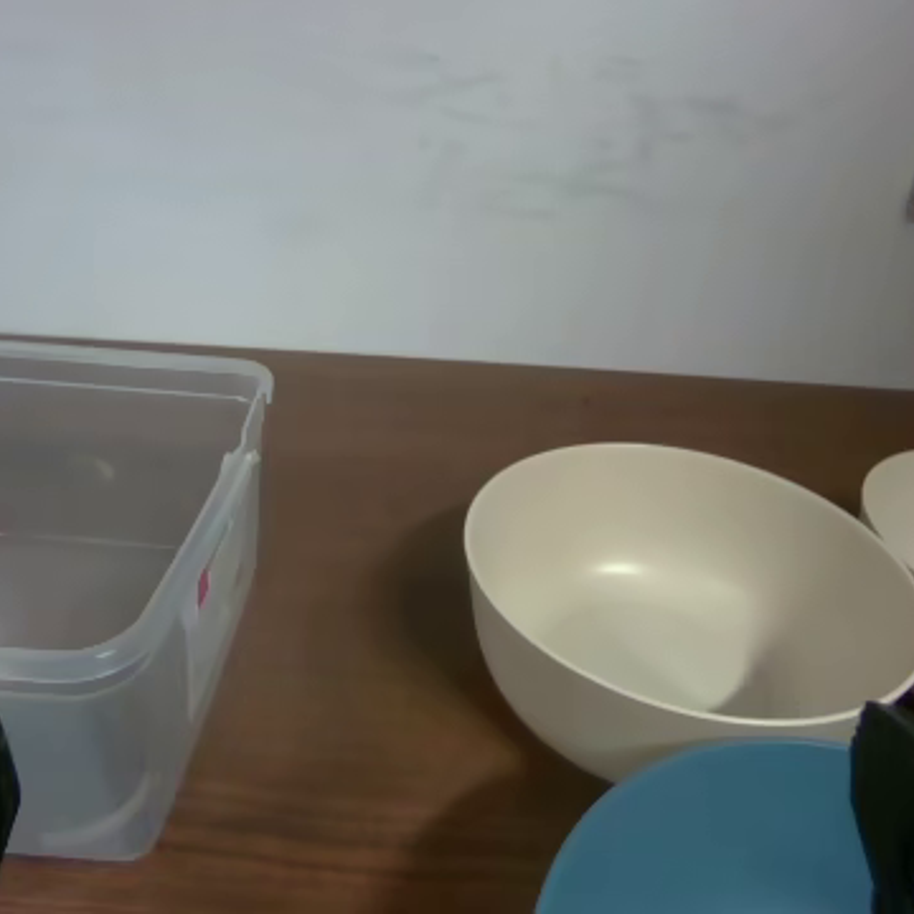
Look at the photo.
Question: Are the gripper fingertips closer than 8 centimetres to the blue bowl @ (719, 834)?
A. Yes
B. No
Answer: B

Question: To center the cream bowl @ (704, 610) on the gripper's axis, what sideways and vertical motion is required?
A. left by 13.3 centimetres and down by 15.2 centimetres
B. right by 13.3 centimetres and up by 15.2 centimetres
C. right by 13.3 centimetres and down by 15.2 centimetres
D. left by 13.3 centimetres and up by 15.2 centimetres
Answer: C

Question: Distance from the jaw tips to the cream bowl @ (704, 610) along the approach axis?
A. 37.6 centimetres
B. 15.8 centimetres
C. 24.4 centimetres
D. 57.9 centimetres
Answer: C

